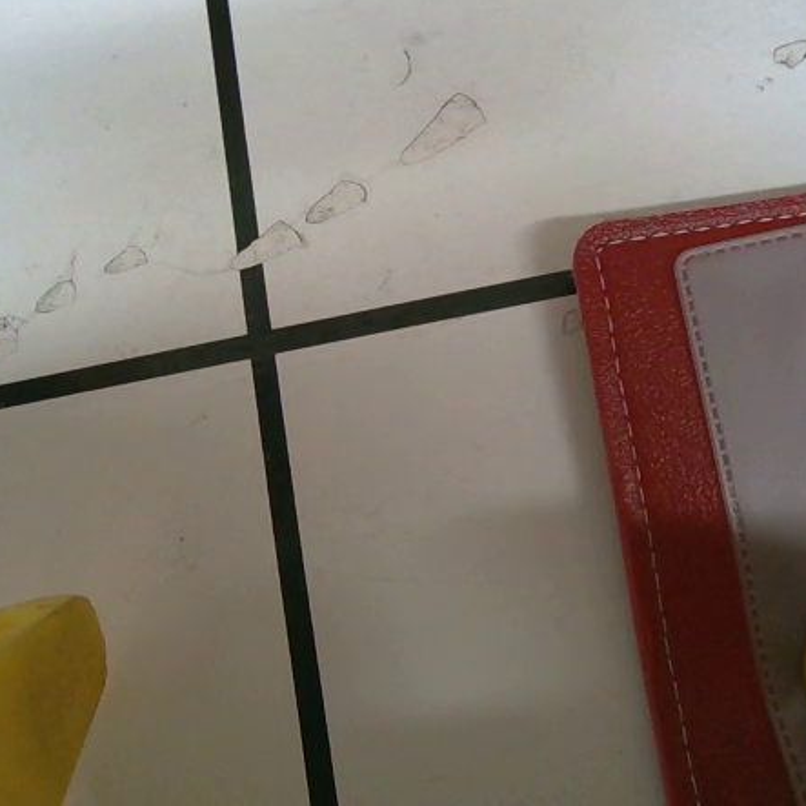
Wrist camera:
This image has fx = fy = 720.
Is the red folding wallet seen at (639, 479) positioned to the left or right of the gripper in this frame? right
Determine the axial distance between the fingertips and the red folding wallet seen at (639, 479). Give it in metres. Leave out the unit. 0.012
